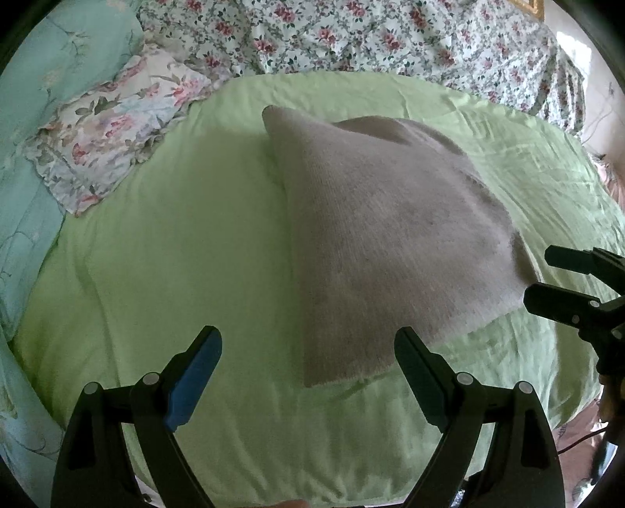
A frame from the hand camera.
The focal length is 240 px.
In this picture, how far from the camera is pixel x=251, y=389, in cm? 16.0 centimetres
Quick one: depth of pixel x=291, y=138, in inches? 8.3 inches
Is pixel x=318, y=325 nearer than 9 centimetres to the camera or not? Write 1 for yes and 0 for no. 0
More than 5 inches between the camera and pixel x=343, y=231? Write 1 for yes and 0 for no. 1
